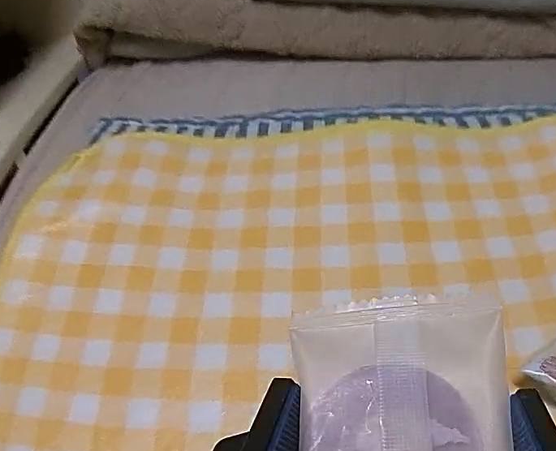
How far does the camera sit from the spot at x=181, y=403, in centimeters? 26 centimeters.
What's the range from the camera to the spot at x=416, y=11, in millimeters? 546 millimeters.
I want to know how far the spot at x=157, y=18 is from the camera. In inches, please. 23 inches.
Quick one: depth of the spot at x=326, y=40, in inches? 22 inches.
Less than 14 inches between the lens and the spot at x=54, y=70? No.
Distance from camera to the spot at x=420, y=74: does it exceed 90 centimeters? No.
